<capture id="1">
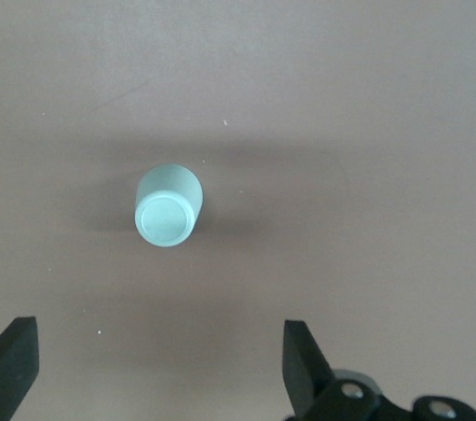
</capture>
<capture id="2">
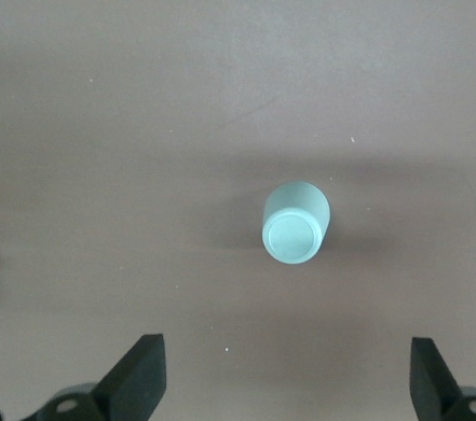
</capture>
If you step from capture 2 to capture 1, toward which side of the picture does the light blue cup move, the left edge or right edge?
left edge
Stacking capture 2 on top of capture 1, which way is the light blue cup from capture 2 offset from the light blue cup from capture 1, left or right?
right
